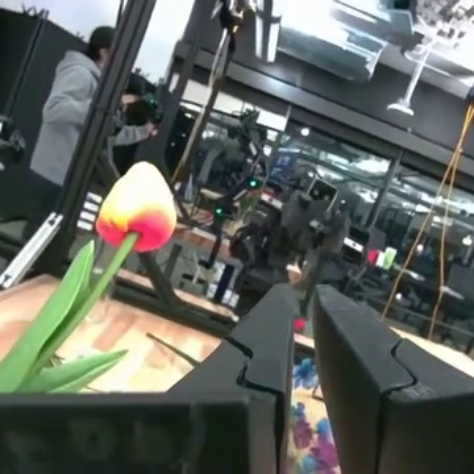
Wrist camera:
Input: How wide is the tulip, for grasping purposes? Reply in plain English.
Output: I'd put it at 32 mm.
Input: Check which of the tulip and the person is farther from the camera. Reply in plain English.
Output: The person is deeper.
